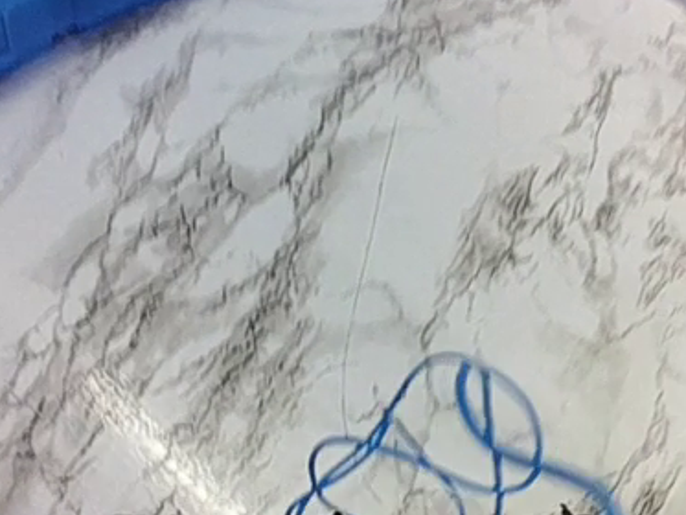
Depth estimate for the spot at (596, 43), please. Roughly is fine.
approx. 42 centimeters
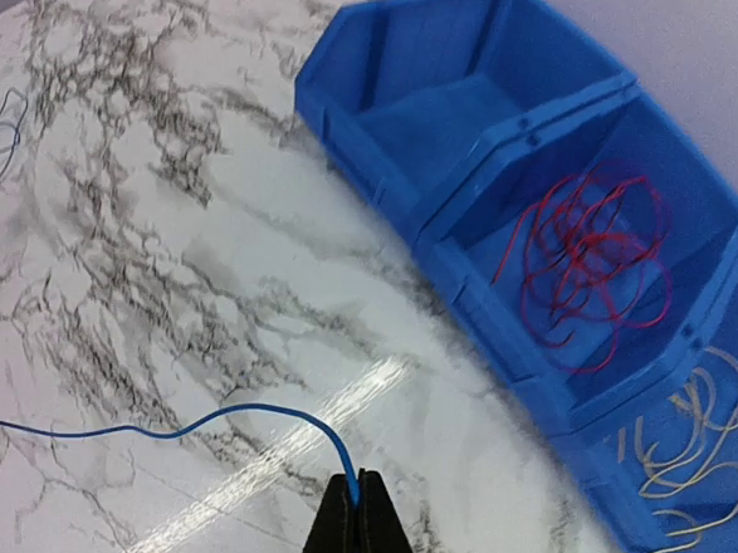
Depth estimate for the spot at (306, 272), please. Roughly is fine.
approx. 30 centimeters
